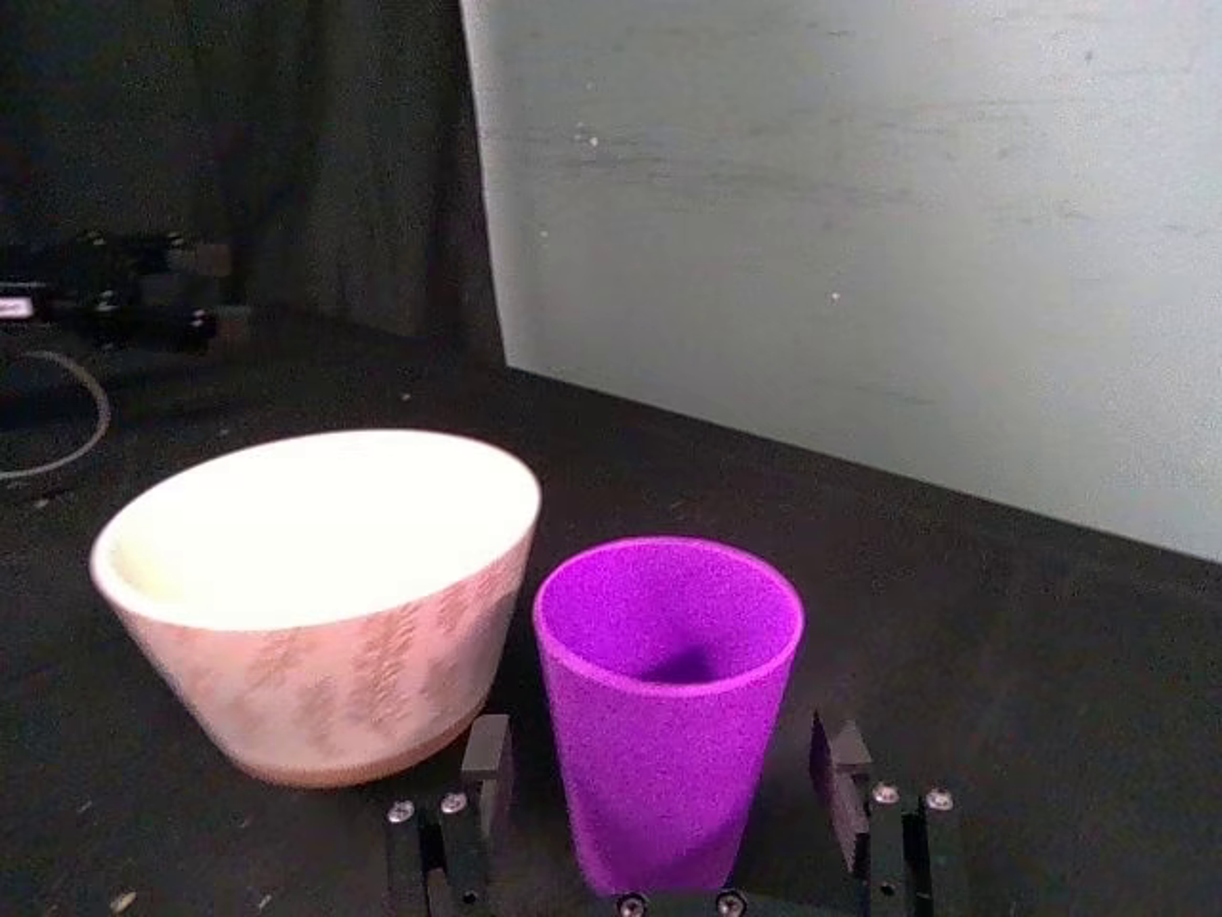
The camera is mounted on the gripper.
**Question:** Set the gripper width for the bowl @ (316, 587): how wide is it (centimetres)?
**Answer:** roughly 10.8 cm

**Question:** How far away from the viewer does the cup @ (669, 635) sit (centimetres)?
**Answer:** roughly 22.1 cm

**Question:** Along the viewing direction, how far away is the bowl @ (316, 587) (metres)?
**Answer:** roughly 0.297 m

